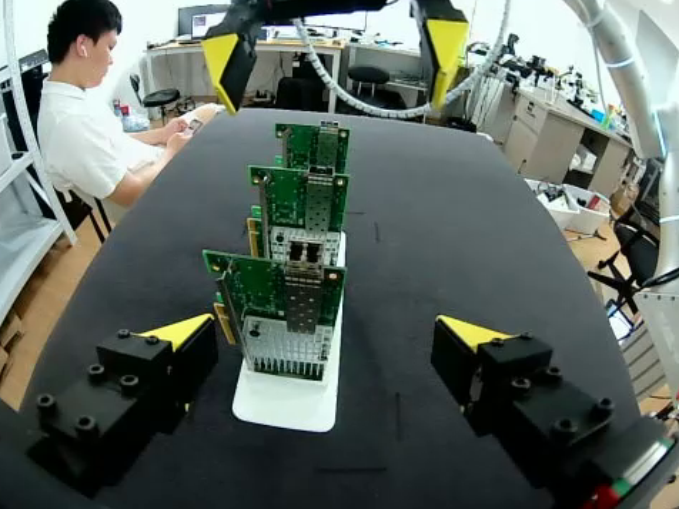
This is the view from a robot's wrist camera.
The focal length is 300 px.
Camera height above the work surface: 247 millimeters
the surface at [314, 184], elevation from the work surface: 146 millimeters
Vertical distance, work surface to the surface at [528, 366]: 180 millimeters
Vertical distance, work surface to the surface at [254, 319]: 106 millimeters
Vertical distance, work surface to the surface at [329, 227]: 109 millimeters
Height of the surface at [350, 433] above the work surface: 0 millimeters
